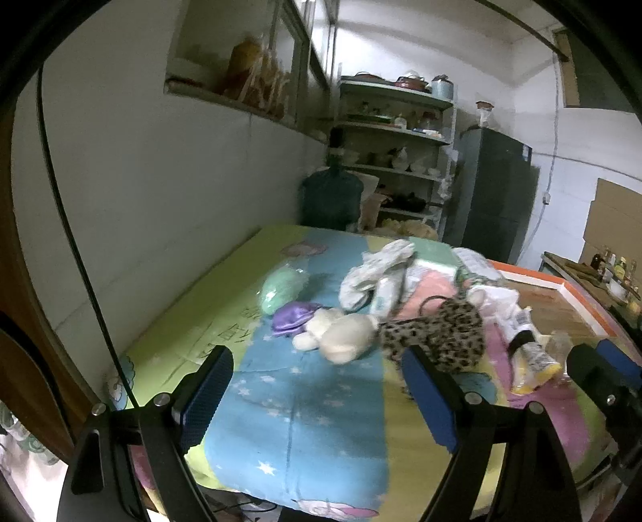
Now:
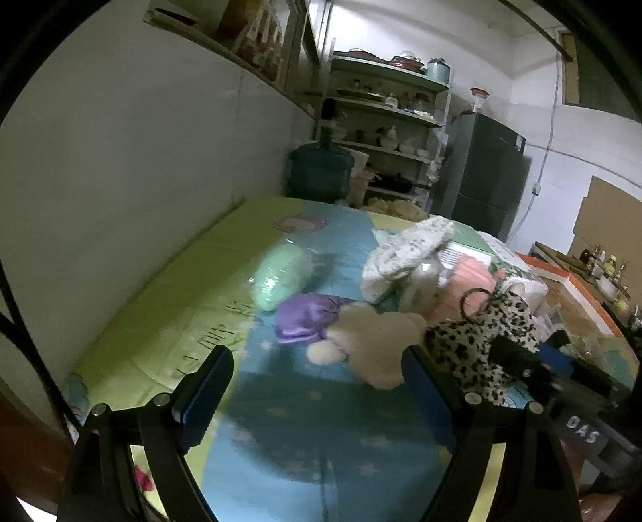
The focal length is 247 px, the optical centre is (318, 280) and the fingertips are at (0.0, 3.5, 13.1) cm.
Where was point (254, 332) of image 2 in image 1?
[259, 329]
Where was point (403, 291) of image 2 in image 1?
[373, 299]
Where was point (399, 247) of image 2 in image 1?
[362, 266]
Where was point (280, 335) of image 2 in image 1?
[273, 329]
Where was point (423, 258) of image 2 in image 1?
[381, 273]
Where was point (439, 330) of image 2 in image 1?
[386, 325]
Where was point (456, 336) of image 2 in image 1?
[400, 330]
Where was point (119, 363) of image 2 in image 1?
[158, 348]
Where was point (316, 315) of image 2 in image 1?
[298, 315]
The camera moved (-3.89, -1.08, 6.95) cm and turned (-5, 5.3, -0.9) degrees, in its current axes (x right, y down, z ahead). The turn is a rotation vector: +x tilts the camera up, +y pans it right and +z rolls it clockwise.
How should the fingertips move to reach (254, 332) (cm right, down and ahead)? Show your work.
Same point in image 1: (259, 329)
Lens distortion: small
With the camera's turn undone = (259, 329) rotated by (5, -5.3, 0.9) degrees = (235, 307)
Shift in y = 307 − 332 = -25 px
Pixels from centre = 307 − 280 = 27 px
Depth = (focal length × move down − pixels from centre × move ahead) / shift = (247 × (-1.08) − 27 × 6.95) / (-25) = (-266.76 − 187.65) / (-25) = -454.41 / (-25) = 18.2 cm
Right of the camera ≈ -5.0 cm
Down from the camera ≈ 4.0 cm
From the fingertips = (right, down, depth) − fingertips = (-5.0, 4.0, 18.2) − (0.0, 3.5, 13.1) = (-5.0, 0.5, 5.1) cm
Between the fingers? no
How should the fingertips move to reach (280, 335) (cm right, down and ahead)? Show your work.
Same point in image 1: (273, 329)
Lens distortion: small
With the camera's turn undone = (273, 329) rotated by (5, -5.3, 0.9) degrees = (249, 307)
Shift in x = 249 − 280 = -31 px
Pixels from centre = 249 − 318 = -69 px
Depth = (focal length × move right − pixels from centre × move ahead) / shift = (247 × (-3.89) − (-69) × 6.95) / (-31) = (-960.83 − (-479.55)) / (-31) = -481.28 / (-31) = 15.5 cm
Right of the camera = (x − centre x) × depth / focal length = (280 − 318) × 15.5 / 247 = -2.4 cm
Down from the camera = (y − centre y) × depth / focal length = (335 − 280) × 15.5 / 247 = 3.5 cm
From the fingertips = (right, down, depth) − fingertips = (-2.4, 3.5, 15.5) − (0.0, 3.5, 13.1) = (-2.4, 0.0, 2.4) cm
Between the fingers? no
